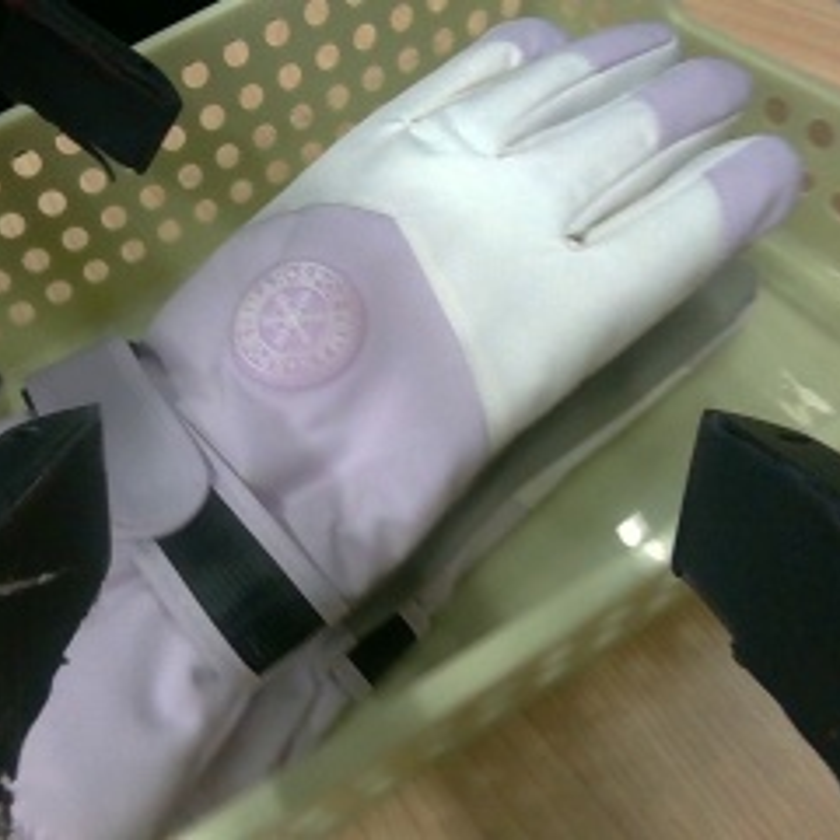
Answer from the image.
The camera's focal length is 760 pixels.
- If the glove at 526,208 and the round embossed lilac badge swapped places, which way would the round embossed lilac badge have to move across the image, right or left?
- Right
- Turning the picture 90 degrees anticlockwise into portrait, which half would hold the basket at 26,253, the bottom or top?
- Bottom
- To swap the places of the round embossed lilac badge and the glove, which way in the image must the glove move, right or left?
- Left
